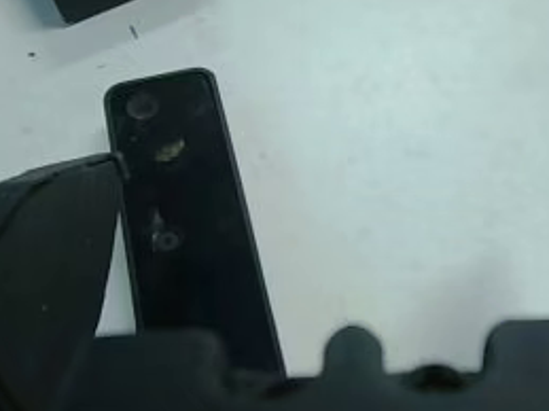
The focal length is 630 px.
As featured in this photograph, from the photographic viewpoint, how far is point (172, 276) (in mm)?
147

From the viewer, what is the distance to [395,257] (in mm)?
158

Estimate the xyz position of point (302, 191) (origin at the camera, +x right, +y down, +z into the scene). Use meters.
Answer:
(0.007, -0.004, 0.168)

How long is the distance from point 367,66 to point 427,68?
18 millimetres

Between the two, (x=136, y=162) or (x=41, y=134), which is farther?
(x=41, y=134)

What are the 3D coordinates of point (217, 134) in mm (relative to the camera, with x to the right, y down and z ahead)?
(-14, -18, 159)

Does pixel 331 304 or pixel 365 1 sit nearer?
pixel 331 304

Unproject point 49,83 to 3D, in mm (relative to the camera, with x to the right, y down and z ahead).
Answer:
(-63, -35, 189)

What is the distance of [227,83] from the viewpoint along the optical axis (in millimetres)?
185

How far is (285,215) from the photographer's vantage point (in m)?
0.166

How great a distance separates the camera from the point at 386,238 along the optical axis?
0.526 ft

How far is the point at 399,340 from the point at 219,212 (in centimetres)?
5.3

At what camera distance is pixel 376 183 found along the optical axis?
0.548ft

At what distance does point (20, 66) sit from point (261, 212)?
84 millimetres

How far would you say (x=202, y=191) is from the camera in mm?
154

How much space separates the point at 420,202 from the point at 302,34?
65 mm

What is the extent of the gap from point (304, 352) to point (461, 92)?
0.087 m

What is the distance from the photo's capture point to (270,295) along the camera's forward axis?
15.7 cm

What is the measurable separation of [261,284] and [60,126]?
3.06 inches

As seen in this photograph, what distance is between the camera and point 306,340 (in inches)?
5.97
